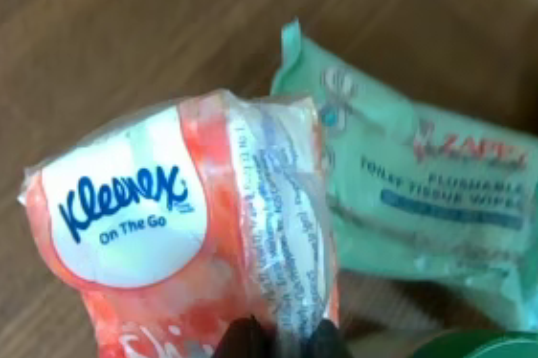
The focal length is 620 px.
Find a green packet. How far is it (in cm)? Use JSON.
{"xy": [437, 186], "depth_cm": 22.4}
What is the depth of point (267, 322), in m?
0.08
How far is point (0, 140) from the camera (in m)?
0.21
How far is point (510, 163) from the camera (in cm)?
23.1
